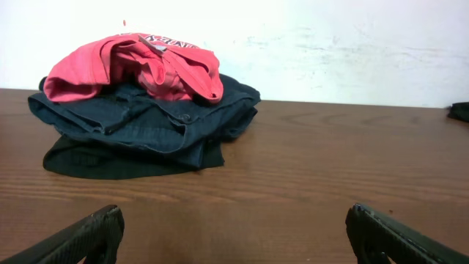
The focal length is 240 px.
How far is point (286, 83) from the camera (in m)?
0.61
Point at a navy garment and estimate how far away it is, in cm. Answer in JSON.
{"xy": [122, 118], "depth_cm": 29.6}
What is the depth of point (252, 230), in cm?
28.7
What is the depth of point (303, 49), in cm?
56.7
